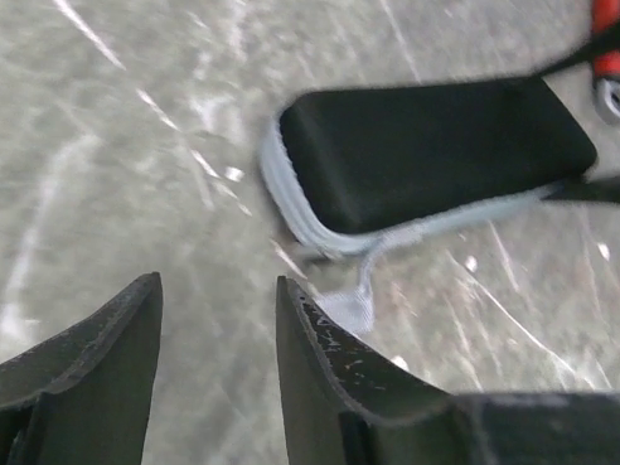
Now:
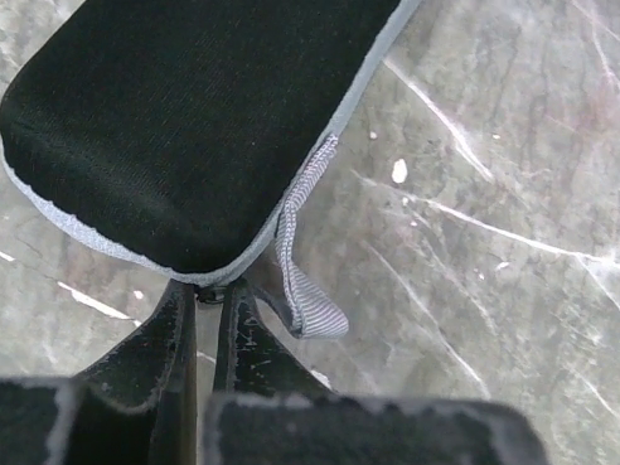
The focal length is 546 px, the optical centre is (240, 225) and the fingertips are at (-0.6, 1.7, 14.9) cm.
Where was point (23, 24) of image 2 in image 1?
[292, 83]
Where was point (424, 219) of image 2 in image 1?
[478, 296]
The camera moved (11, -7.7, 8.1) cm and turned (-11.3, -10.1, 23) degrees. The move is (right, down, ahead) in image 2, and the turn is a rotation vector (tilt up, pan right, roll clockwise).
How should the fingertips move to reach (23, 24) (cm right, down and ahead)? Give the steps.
Same point in image 1: (292, 83)
Lens distortion: small
Without the rotation = (292, 83) rotated by (11.3, 10.1, -23) degrees = (308, -73)
Disparity in x = 308 - 23 = 285 px
Pixels from centre = 308 - 240 = 68 px
Depth = (focal length × move right - pixels from centre × move ahead) / disparity = (546 × 11 - 68 × 8.1) / 285 = (6006 - 550.8) / 285 = 5455.2 / 285 = 19.1 cm
Right of the camera = (x - centre x) × depth / focal length = (23 - 240) × 19.1 / 546 = -7.6 cm
Down from the camera = (y - centre y) × depth / focal length = (24 - 225) × 19.1 / 546 = -7.0 cm
From the fingertips = (right, down, depth) - fingertips = (-7.6, -7.0, 19.1) - (-0.6, 1.7, 14.9) = (-7.0, -8.7, 4.2) cm
Would the fingertips close on that exact spot? no
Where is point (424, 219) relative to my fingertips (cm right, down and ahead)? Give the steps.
Same point in image 1: (478, 296)
Lens distortion: small
Without the rotation = (478, 296) rotated by (11.3, 10.1, -23) degrees = (593, 61)
Disparity in x = 593 - 424 = 169 px
Pixels from centre = 593 - 240 = 353 px
Depth = (focal length × move right - pixels from centre × move ahead) / disparity = (546 × 11 - 353 × 8.1) / 169 = (6006 - 2859.3) / 169 = 3146.7 / 169 = 18.6 cm
Right of the camera = (x - centre x) × depth / focal length = (424 - 240) × 18.6 / 546 = 6.3 cm
Down from the camera = (y - centre y) × depth / focal length = (219 - 225) × 18.6 / 546 = -0.2 cm
From the fingertips = (right, down, depth) - fingertips = (6.3, -0.2, 18.6) - (-0.6, 1.7, 14.9) = (6.9, -1.9, 3.7) cm
Would the fingertips close on that exact spot? no
